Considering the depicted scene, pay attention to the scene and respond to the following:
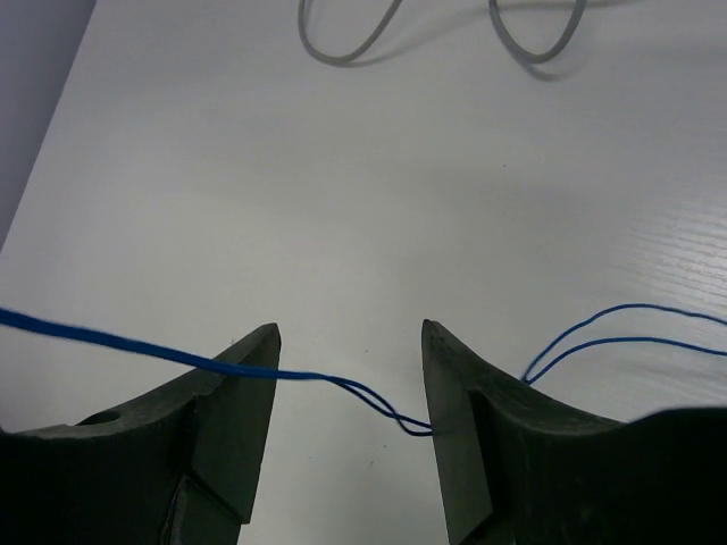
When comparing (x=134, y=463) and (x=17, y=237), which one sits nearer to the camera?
(x=134, y=463)

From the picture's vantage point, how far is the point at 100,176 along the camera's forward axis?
429mm

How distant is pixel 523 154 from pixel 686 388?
11.7 centimetres

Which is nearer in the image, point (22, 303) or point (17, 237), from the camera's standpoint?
point (22, 303)

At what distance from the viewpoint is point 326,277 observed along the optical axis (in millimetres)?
254

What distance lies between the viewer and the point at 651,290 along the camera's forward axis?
17.0cm

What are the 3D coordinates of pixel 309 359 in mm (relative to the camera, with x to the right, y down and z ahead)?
(-31, 46, 248)

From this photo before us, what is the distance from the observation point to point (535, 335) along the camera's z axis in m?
0.188

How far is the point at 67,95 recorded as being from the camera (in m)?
0.520

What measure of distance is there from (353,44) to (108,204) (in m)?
0.273

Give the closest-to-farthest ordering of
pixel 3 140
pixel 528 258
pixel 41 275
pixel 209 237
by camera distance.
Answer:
pixel 528 258 < pixel 209 237 < pixel 41 275 < pixel 3 140

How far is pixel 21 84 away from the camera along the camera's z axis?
557 mm

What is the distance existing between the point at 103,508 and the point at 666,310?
18.3 centimetres

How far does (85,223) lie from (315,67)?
0.281m

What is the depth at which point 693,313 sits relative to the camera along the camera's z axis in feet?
0.528

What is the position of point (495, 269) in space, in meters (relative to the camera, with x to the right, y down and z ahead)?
(0.059, -0.003, 0.204)

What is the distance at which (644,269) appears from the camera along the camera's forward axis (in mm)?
172
